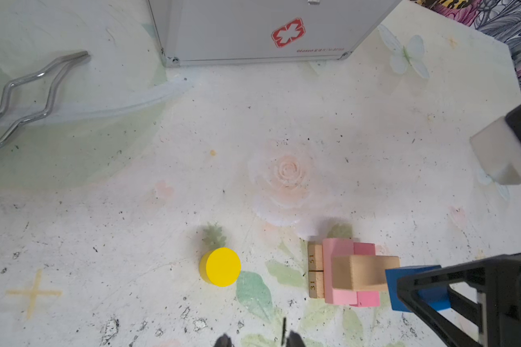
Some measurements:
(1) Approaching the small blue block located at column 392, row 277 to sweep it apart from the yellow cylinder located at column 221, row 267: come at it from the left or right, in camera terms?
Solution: left
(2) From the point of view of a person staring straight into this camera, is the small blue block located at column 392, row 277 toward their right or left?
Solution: left
